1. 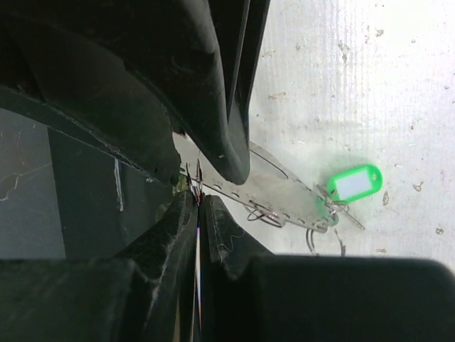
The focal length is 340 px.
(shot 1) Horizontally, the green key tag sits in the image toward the right.
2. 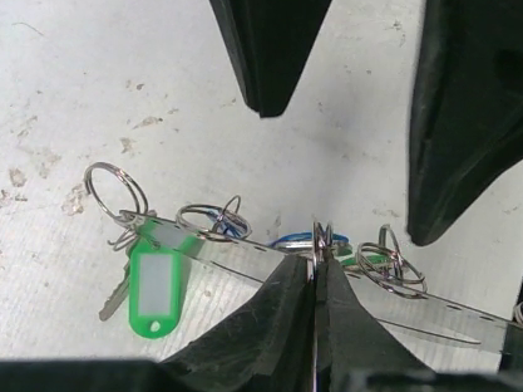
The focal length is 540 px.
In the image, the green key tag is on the left.
